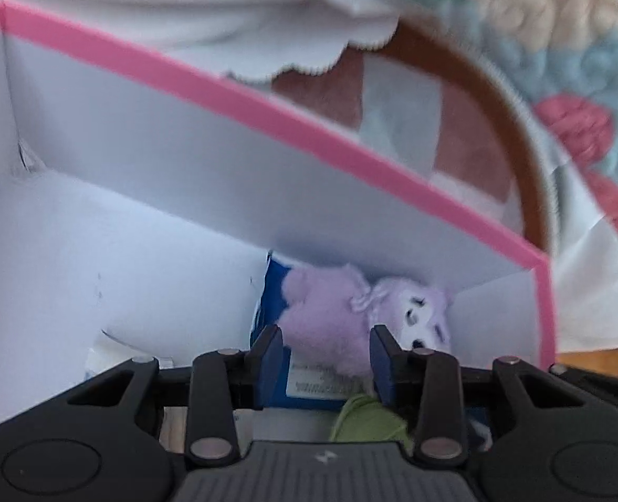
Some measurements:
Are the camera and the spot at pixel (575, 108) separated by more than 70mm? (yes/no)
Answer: Yes.
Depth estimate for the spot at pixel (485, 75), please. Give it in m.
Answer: 0.171m.
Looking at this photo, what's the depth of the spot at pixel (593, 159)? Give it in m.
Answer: 0.164m.
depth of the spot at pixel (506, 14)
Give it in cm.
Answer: 12.7cm.
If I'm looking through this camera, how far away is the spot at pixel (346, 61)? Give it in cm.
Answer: 24.3cm.
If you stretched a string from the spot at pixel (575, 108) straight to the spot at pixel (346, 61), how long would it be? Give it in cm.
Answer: 15.3cm.
